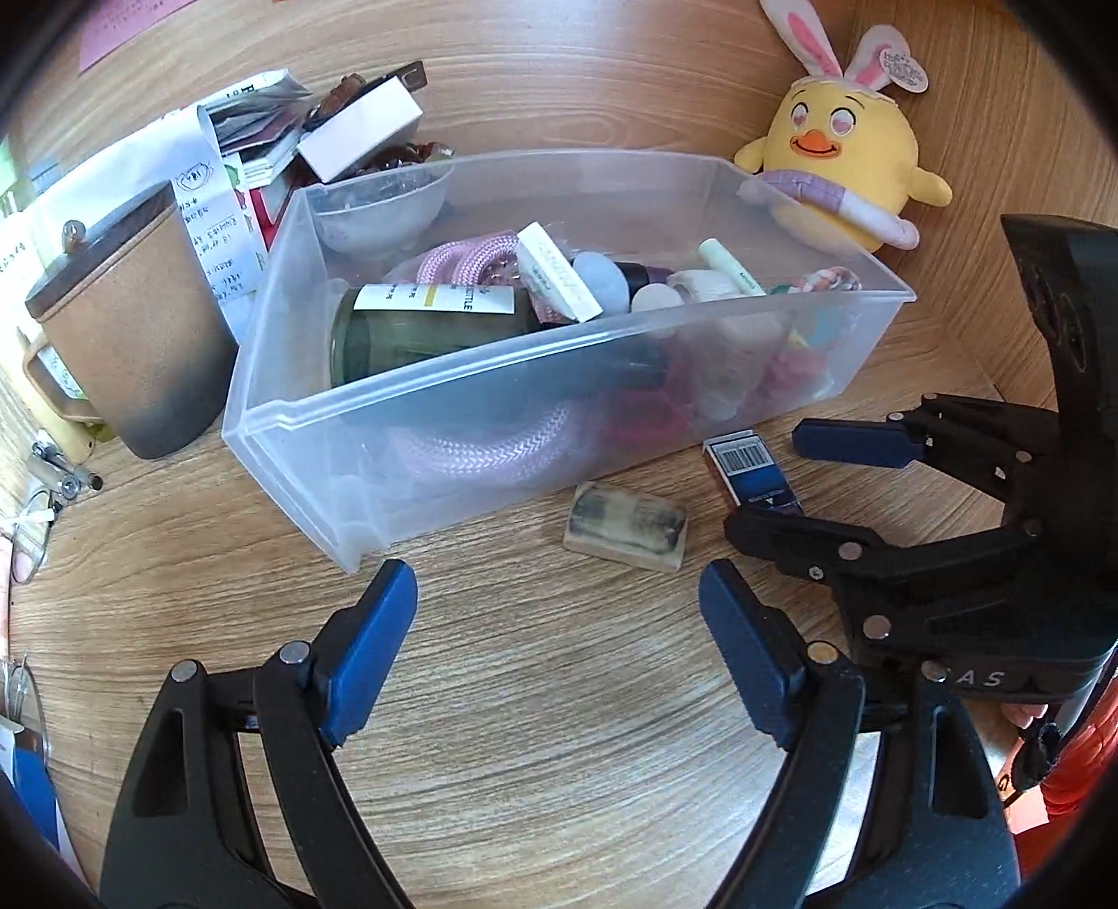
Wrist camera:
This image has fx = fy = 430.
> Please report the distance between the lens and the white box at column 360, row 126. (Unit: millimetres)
Somewhere near 174 mm.
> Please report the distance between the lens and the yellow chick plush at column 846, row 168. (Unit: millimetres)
Somewhere near 223 mm.
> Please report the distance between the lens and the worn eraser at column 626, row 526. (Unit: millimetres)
Somewhere near 136 mm.
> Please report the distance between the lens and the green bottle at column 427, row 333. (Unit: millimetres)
Somewhere near 98 mm.
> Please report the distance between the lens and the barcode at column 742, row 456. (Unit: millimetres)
Somewhere near 163 mm.
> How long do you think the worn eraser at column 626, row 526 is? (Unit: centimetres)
Roughly 4.0 cm at its longest.
